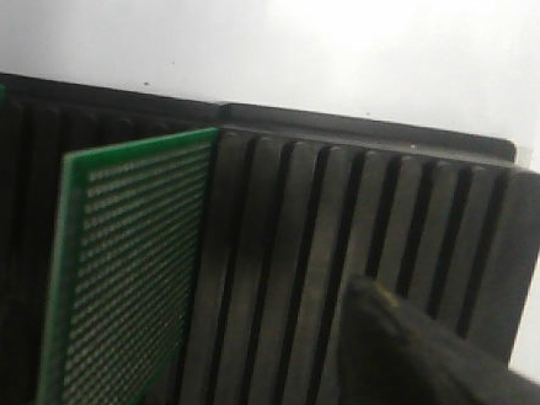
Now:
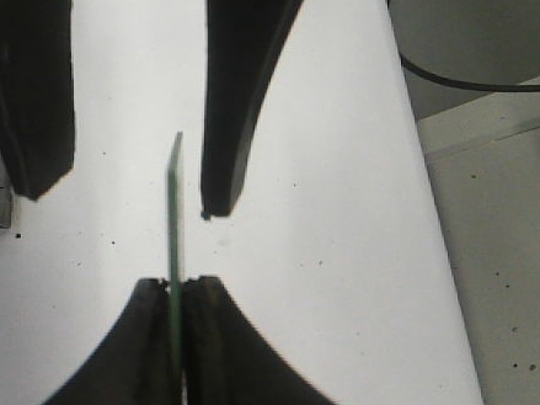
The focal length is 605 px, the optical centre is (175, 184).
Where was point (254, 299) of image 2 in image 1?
out of view
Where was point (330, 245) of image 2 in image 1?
out of view
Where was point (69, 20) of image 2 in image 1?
moved
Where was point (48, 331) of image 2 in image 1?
out of view
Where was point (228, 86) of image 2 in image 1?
moved
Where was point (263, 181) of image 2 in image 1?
out of view
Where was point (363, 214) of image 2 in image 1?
out of view
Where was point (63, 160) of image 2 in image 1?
moved
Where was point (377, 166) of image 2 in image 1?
out of view
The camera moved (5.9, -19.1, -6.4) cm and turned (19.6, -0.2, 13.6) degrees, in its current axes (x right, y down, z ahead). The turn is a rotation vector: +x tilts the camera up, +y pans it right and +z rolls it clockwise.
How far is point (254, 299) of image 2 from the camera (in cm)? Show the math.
Match in image 1: out of view, so can't triangulate
Depth: about 30.6 cm
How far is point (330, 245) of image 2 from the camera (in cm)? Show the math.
Match in image 1: out of view, so can't triangulate
Depth: about 31.4 cm
